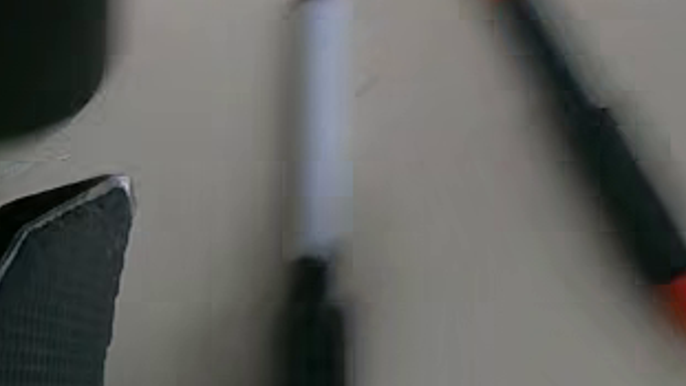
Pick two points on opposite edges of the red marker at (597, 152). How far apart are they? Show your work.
Physical size ≈ 1.2 cm
Opposite edges: (577, 164), (625, 137)
Size in the image = √((625 - 577)² + (164 - 137)²) = 55 px
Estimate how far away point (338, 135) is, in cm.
18.2
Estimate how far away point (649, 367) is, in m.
0.16
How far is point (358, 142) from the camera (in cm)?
18.2
